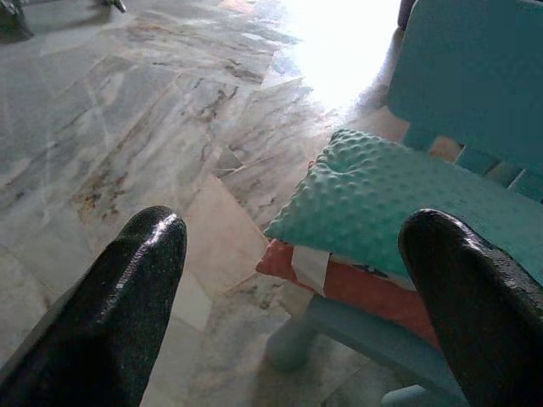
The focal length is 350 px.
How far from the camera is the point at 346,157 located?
0.51 meters

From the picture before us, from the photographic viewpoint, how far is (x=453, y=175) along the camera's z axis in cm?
49.1

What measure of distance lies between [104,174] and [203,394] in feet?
2.22

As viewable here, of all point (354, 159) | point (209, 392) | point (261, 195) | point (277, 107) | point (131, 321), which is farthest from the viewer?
point (277, 107)

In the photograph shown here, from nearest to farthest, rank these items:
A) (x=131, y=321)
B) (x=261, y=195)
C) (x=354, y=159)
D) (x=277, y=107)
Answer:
(x=131, y=321) → (x=354, y=159) → (x=261, y=195) → (x=277, y=107)

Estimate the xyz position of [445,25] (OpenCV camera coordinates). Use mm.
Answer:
(231, -240, 463)

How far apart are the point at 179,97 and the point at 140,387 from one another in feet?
4.34

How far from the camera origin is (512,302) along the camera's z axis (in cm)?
6.4

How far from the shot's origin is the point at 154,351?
0.08m

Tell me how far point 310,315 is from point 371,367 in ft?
1.15

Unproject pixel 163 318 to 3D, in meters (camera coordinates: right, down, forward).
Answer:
(-0.027, 0.028, 0.084)

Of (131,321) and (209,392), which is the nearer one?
(131,321)

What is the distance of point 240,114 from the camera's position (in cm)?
126.0

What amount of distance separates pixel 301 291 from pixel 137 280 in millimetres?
482

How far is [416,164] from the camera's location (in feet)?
1.64

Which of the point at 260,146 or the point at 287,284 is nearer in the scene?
the point at 287,284

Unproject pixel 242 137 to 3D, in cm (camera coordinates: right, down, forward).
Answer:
(-10.8, -22.7, 118.3)

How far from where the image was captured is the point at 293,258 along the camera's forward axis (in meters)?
0.46

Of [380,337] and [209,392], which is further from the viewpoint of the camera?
[209,392]

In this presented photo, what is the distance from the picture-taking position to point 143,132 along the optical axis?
114.8cm

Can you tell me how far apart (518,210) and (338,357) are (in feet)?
1.63

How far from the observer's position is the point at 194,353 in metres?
0.75

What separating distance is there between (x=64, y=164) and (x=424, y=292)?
1167mm
